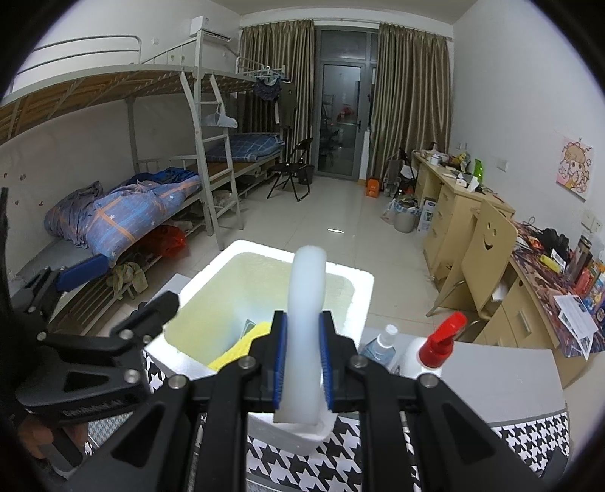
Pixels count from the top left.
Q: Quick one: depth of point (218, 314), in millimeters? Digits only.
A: 250
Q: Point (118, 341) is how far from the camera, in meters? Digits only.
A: 0.080
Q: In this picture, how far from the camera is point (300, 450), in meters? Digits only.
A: 0.164
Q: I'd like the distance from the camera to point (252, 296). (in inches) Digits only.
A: 11.7
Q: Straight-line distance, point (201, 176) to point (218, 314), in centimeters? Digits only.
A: 173.4
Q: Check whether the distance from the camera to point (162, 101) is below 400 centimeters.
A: Yes.
